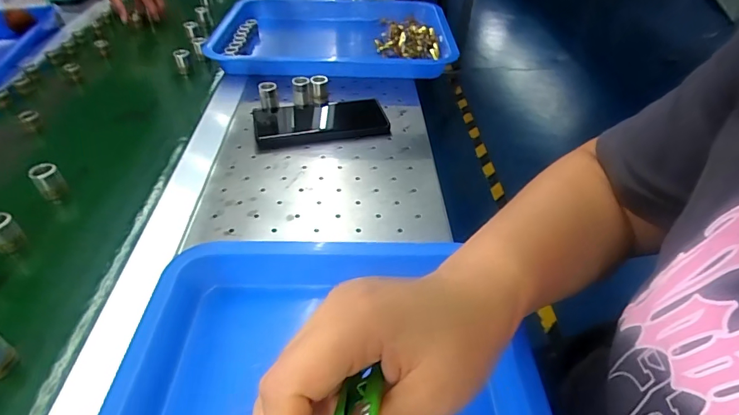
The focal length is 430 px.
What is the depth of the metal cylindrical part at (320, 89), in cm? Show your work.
Edge pixels: (319, 75), (319, 104)
Real size ≈ 3.9 cm
Size in pixels = 104 - 75 = 29 px
Depth = focal length × real size / size in pixels = 430 × 3.9 / 29 = 57.8 cm
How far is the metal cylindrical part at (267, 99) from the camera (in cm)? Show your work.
Edge pixels: (268, 81), (271, 112)
Real size ≈ 4.1 cm
Size in pixels = √((271 - 268)² + (112 - 81)²) = 31 px
Depth = focal length × real size / size in pixels = 430 × 4.1 / 31 = 56.9 cm
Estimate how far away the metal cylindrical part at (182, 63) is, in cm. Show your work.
Edge pixels: (181, 48), (181, 74)
Real size ≈ 4.0 cm
Size in pixels = 74 - 48 = 26 px
Depth = focal length × real size / size in pixels = 430 × 4.0 / 26 = 66.2 cm
